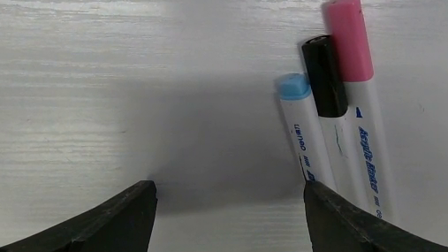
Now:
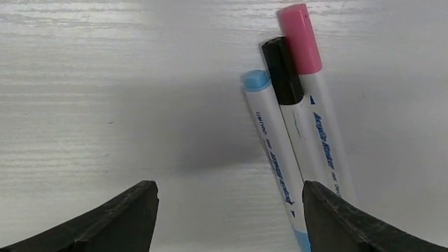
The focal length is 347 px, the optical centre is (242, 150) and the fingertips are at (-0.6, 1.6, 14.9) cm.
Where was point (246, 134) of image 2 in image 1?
[279, 149]
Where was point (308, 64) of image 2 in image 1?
[357, 69]
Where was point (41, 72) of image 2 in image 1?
[44, 73]
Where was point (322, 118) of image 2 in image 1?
[369, 134]
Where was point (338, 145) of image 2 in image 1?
[386, 166]
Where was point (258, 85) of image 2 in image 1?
[296, 92]
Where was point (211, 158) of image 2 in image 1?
[236, 175]
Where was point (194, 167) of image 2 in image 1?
[216, 184]
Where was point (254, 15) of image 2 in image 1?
[295, 8]
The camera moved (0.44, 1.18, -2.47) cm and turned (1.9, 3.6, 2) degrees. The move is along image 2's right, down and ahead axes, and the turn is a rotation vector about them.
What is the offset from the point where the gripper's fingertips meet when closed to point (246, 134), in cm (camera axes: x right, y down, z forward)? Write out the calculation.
In image 1: (279, 149)
Lens distortion: small
With the camera's turn undone = (279, 149) rotated by (-1.9, -3.6, -2) degrees = (257, 160)
Shift in y = 160 - 134 = 26 px
Pixels from centre = 160 - 150 = 10 px
Depth = (focal length * move down - pixels from centre * move ahead) / shift = (347 * 1.18 - 10 * (-2.47)) / 26 = (409.46 - (-24.7)) / 26 = 434.16 / 26 = 16.7 cm
Right of the camera = (x - centre x) * depth / focal length = (246 - 242) * 16.7 / 347 = 0.2 cm
Down from the camera = (y - centre y) * depth / focal length = (134 - 150) * 16.7 / 347 = -0.8 cm
Offset = (right, down, depth) - fingertips = (0.2, -0.8, 16.7) - (-0.6, 1.6, 14.9) = (0.8, -2.4, 1.8) cm
Between the fingers? no
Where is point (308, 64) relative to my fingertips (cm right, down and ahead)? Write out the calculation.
In image 1: (357, 69)
Lens distortion: small
With the camera's turn undone = (357, 69) rotated by (-1.9, -3.6, -2) degrees = (330, 79)
Shift in x = 330 - 308 = 22 px
Pixels from centre = 330 - 242 = 88 px
Depth = (focal length * move right - pixels from centre * move ahead) / shift = (347 * 0.44 - 88 * (-2.47)) / 22 = (152.68 - (-217.36)) / 22 = 370.04 / 22 = 16.8 cm
Right of the camera = (x - centre x) * depth / focal length = (308 - 242) * 16.8 / 347 = 3.2 cm
Down from the camera = (y - centre y) * depth / focal length = (64 - 150) * 16.8 / 347 = -4.2 cm
Offset = (right, down, depth) - fingertips = (3.2, -4.2, 16.8) - (-0.6, 1.6, 14.9) = (3.8, -5.8, 1.9) cm
Between the fingers? no
